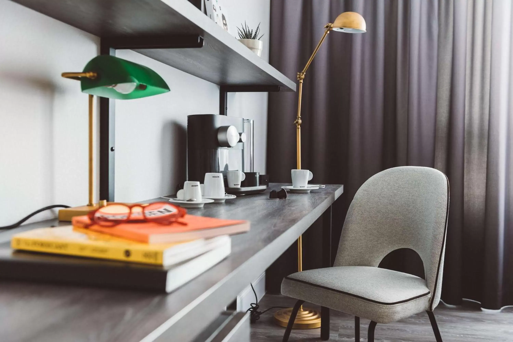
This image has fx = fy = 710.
[INFO] camera range to the yellow book at (x=109, y=245): 100 centimetres.
[INFO] deeper of the green banker's lamp at (x=111, y=87) and the gold floor lamp at (x=349, y=27): The gold floor lamp.
[INFO] closest to lens, point (x=278, y=8) or the red eyeglasses: The red eyeglasses.
[INFO] distance camera to the orange book at (x=170, y=230): 102 centimetres.
[INFO] nearer of point (x=130, y=178) and point (x=70, y=88): Point (x=70, y=88).
[INFO] point (x=491, y=283) distance from lens: 314 centimetres.
[INFO] Euclidean distance the green banker's lamp at (x=111, y=87) to the orange book at (x=170, y=230): 51 centimetres.
[INFO] est. distance the yellow book at (x=109, y=245) to the red eyeglasses at (x=136, y=213): 11 centimetres.
